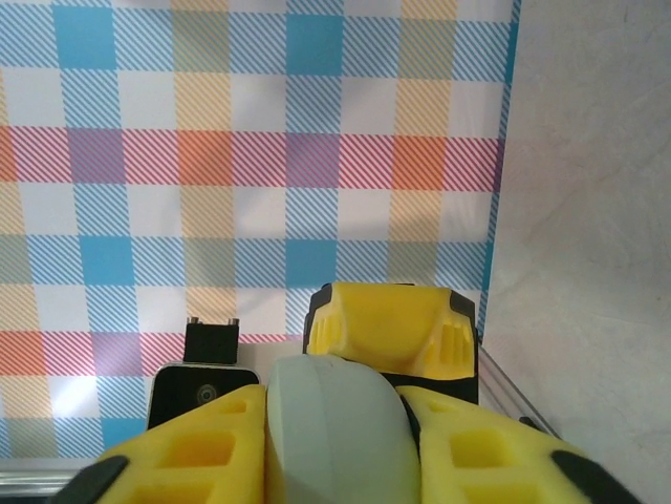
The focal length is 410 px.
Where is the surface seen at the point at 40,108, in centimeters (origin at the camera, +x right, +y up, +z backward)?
(-45.8, 22.8, -64.4)

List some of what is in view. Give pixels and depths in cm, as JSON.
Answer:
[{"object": "case", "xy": [333, 431], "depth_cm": 7.1}]

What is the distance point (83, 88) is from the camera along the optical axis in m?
0.64

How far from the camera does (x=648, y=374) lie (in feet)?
1.15

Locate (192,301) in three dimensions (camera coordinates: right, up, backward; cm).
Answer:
(-24.3, -8.5, -72.2)

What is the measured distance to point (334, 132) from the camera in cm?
66.4

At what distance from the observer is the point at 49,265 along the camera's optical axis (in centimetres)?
70.1

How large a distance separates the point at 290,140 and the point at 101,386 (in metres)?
0.57

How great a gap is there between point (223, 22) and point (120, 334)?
55.2cm

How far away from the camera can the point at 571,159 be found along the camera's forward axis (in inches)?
18.05

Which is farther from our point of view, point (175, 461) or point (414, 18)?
point (414, 18)

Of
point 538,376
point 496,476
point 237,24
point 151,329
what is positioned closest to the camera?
point 496,476

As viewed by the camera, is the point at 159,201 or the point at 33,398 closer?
the point at 159,201

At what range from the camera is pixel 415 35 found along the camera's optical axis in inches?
25.05

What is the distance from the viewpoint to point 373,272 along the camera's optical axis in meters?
0.72

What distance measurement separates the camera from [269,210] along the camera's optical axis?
689 mm

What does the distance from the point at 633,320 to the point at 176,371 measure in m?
0.39

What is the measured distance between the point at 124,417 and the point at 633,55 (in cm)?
91.8
